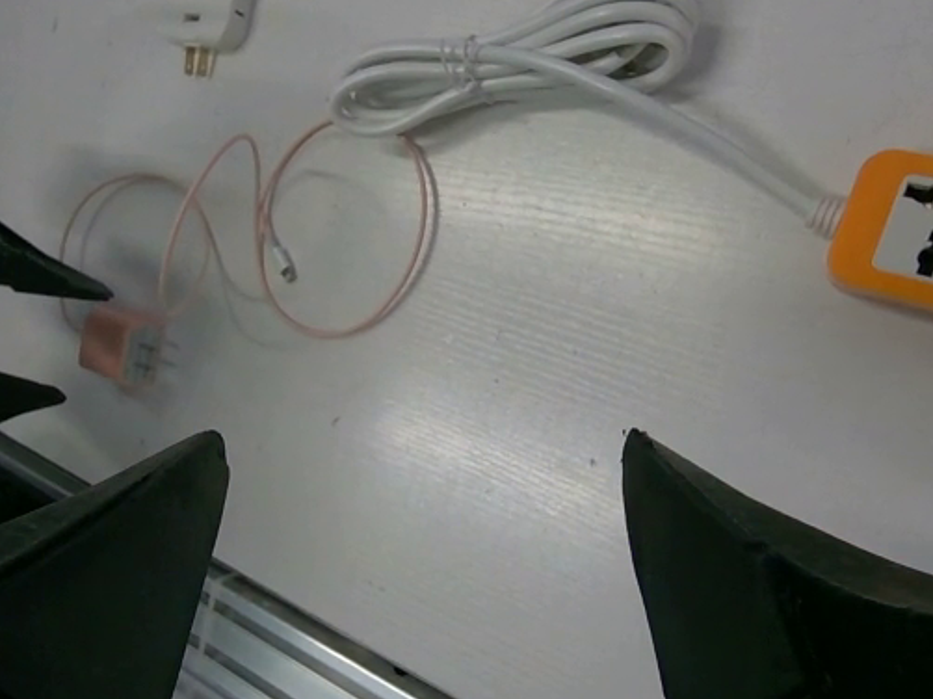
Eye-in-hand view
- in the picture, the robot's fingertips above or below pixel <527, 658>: above
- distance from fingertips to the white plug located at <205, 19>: 15.5 inches
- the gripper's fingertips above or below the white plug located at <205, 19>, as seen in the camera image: below
